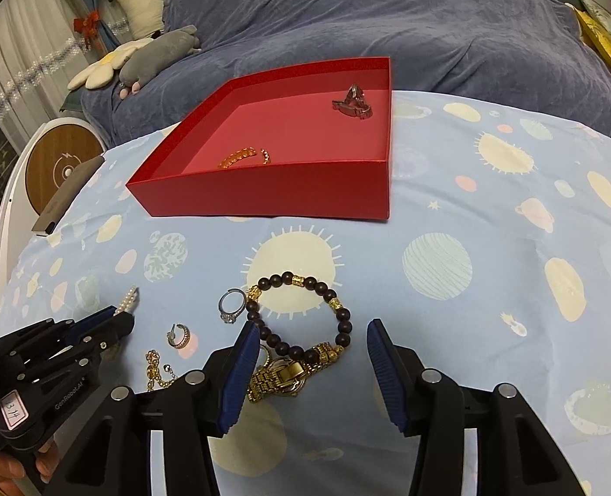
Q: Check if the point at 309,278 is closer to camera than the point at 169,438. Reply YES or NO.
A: NO.
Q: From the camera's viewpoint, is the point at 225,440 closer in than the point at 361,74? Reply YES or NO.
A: YES.
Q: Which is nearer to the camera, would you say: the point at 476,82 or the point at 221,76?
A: point at 476,82
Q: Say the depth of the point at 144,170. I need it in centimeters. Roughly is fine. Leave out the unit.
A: 24
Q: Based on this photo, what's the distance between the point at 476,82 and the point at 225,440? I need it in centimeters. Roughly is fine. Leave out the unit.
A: 86
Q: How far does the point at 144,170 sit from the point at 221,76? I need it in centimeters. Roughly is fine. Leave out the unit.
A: 68
